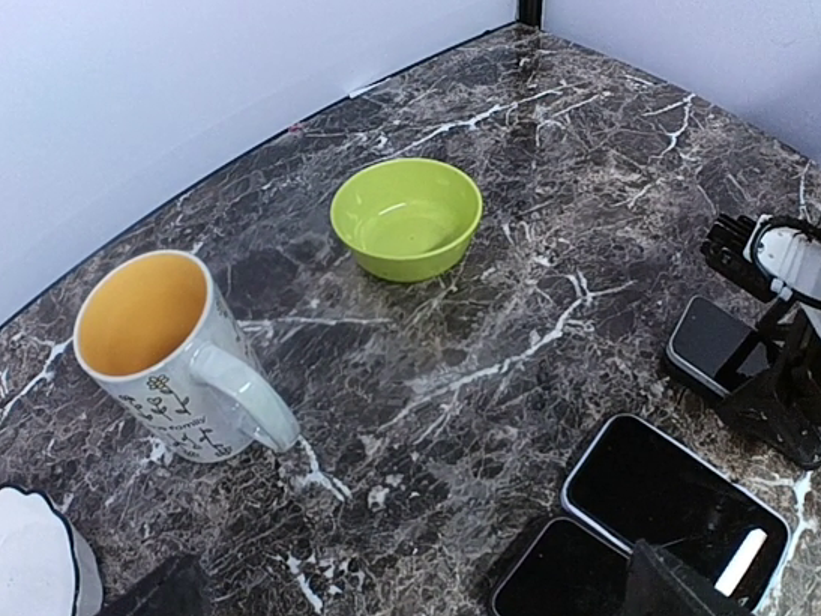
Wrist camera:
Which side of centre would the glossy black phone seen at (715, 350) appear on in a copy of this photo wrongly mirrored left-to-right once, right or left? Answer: left
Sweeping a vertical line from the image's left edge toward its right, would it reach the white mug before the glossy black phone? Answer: yes
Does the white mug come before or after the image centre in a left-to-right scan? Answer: before
